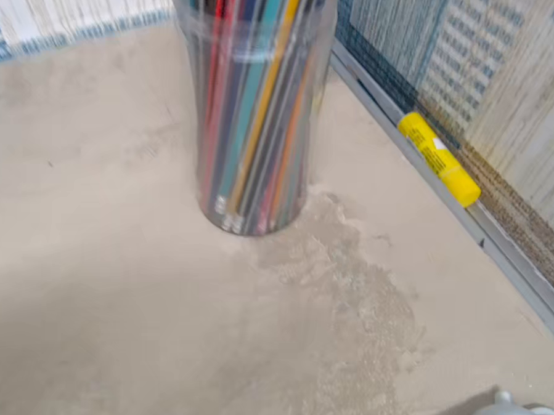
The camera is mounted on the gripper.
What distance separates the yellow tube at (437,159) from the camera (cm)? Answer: 38.8 centimetres
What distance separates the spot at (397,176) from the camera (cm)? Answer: 34.5 centimetres
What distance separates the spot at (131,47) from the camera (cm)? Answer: 43.2 centimetres
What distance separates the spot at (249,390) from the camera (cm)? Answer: 24.0 centimetres
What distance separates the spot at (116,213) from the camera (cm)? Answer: 31.1 centimetres
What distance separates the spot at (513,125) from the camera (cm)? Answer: 33.8 centimetres
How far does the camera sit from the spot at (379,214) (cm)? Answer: 32.3 centimetres
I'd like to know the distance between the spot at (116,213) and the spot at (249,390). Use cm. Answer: 16.1 centimetres
